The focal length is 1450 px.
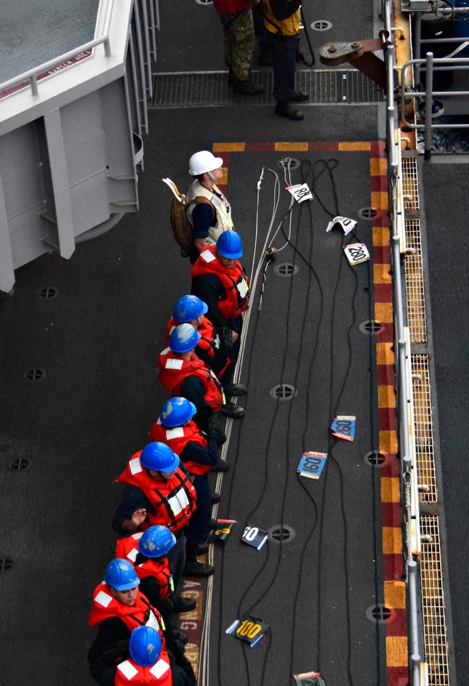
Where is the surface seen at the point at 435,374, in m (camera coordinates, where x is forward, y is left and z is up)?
(14.67, -2.03, -0.32)

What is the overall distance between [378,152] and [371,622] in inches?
261

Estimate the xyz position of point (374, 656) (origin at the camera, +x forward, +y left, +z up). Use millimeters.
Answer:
(12567, -1208, -2703)

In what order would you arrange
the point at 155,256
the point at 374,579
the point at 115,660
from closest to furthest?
the point at 115,660 < the point at 374,579 < the point at 155,256

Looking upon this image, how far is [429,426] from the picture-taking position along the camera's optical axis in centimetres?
1410

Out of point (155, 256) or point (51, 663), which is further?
point (155, 256)

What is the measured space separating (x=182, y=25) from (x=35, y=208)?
765 centimetres

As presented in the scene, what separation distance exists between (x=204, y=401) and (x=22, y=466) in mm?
2398

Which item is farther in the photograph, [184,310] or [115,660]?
[184,310]

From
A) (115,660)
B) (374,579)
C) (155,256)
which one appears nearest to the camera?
(115,660)

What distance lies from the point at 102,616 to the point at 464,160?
7.59 m

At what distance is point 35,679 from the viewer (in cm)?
1278

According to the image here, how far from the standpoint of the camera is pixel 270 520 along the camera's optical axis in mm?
13712

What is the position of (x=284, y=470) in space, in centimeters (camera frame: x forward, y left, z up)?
(1412, -49, -124)

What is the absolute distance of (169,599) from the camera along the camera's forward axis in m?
12.3

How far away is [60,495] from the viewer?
47.0 feet

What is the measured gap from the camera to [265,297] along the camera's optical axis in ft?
52.2

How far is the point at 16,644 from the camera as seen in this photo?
1306 cm

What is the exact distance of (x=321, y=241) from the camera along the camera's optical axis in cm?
1645

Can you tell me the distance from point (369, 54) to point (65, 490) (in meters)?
6.42

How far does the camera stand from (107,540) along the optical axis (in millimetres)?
13908

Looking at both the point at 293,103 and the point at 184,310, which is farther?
the point at 293,103

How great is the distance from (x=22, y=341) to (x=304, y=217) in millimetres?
3532
